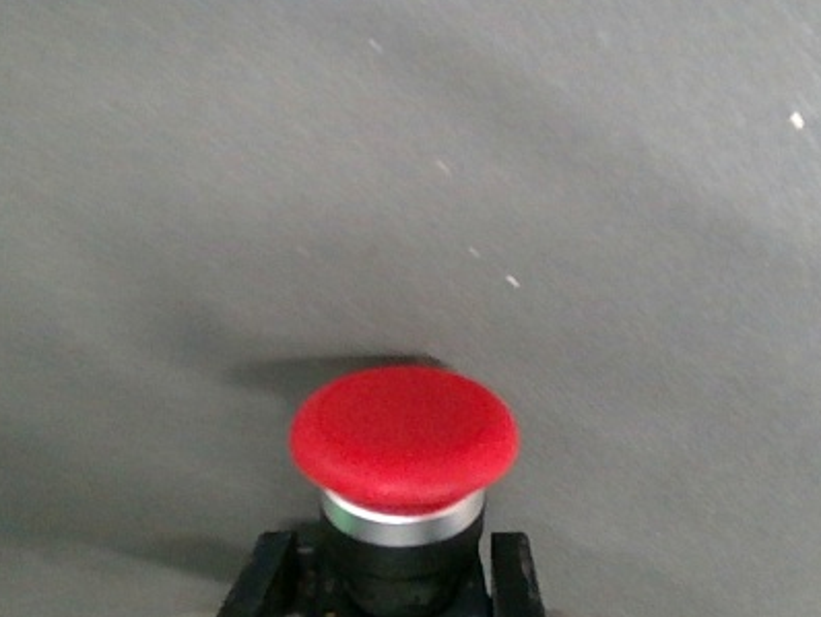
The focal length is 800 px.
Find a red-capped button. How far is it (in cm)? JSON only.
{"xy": [405, 440], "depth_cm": 13.7}
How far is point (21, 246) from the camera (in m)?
0.145
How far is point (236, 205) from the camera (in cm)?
14.4
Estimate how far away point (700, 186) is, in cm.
14.8
